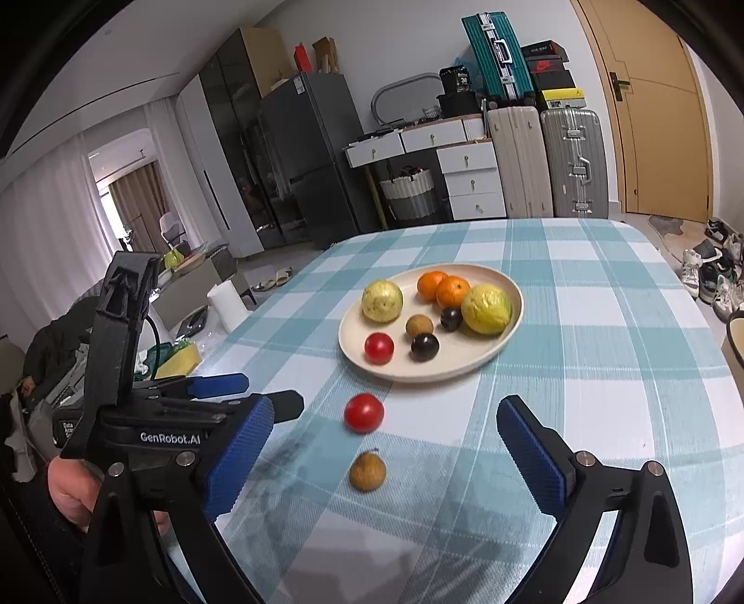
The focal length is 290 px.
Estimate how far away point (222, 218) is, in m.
2.930
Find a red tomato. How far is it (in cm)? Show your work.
Location: (364, 412)
Endpoints: (343, 413), (384, 413)
Span in pixels = 384 - 343 = 41 px
True span ≈ 3.4 cm
Distance = focal length * true span / span in pixels = 290 * 3.4 / 41 = 24.0 cm
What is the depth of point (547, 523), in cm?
12.9
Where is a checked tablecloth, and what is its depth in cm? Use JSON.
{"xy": [605, 325], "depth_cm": 23.5}
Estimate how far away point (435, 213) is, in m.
1.877
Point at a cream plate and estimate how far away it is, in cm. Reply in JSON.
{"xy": [465, 367], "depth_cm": 23.3}
